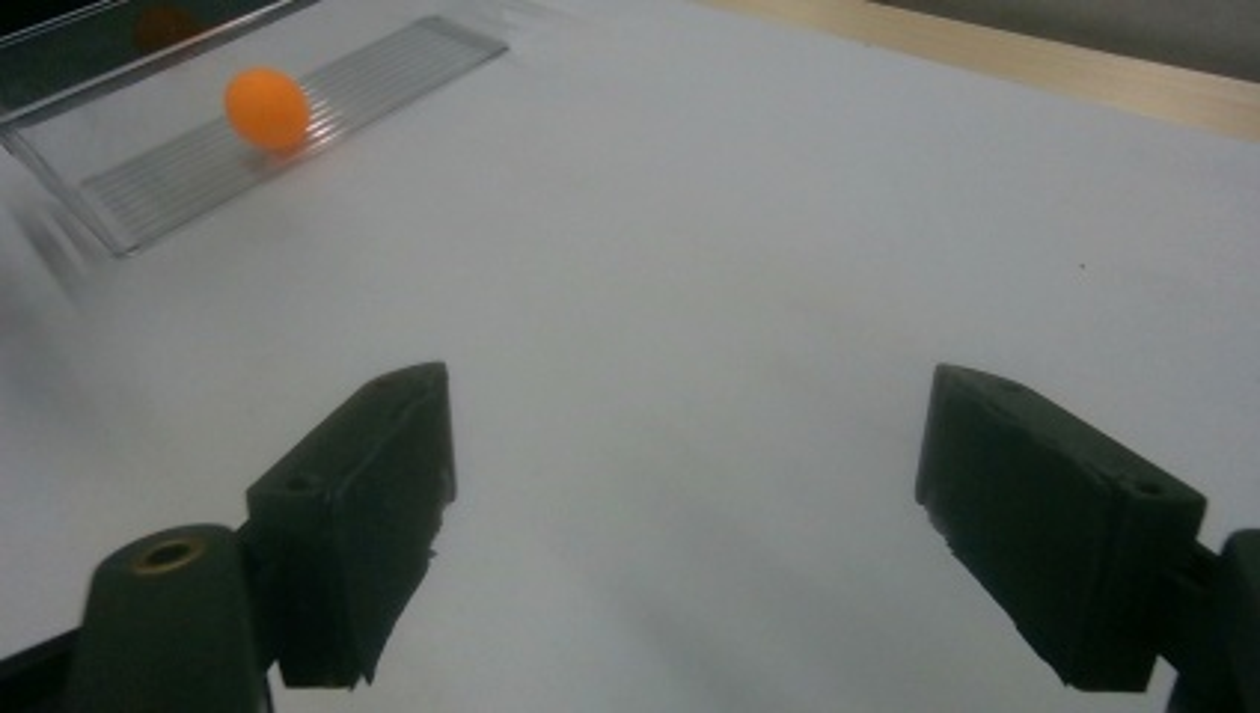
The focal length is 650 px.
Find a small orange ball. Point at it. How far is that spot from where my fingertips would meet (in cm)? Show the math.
Where the fingertips would meet: pixel (680, 394), depth: about 11.2 cm
Small orange ball: pixel (265, 99), depth: about 32.9 cm
Forward = object depth - fingertip depth = 32.9 - 11.2 = 21.7 cm
Right of the fingertips: about -19.5 cm
Down from the fingertips: about -13.8 cm
Straight-line distance = sqrt(forward^2 + right^2 + down^2) = sqrt(21.7^2 + (-19.5)^2 + (-13.8)^2) = 32.3 cm
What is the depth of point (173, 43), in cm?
34.7
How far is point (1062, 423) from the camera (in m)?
0.077
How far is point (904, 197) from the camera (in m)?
0.281
